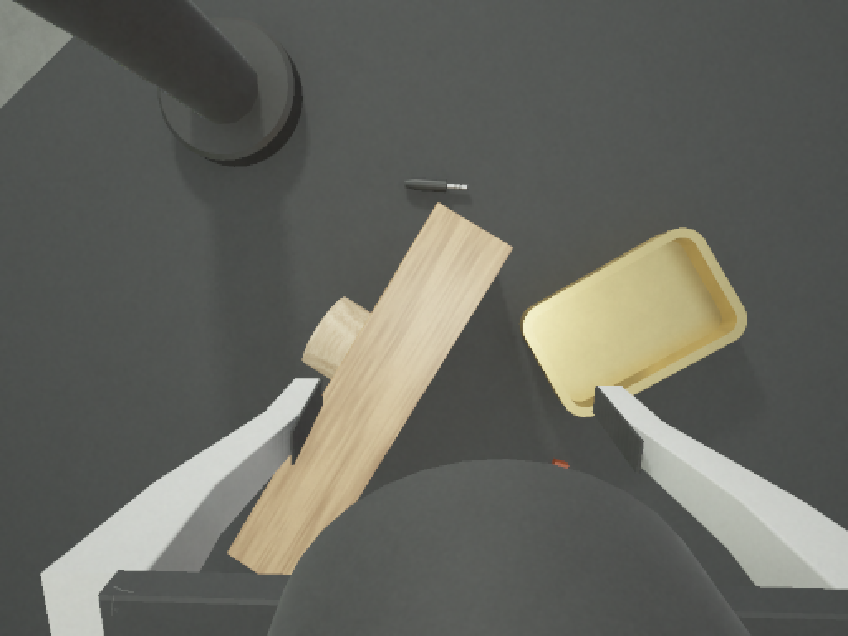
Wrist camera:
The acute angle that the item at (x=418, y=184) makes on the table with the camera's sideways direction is 5 degrees.
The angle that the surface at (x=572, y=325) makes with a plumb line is 90 degrees.
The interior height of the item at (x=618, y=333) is 1.9 centimetres.
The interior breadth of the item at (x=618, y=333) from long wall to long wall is 6.3 centimetres.
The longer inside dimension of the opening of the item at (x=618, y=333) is 10.6 centimetres.
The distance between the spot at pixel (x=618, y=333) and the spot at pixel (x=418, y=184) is 15.7 centimetres.
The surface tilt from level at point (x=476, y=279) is 0 degrees.
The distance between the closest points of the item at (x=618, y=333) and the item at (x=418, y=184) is 8.4 centimetres.
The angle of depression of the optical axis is 84 degrees.
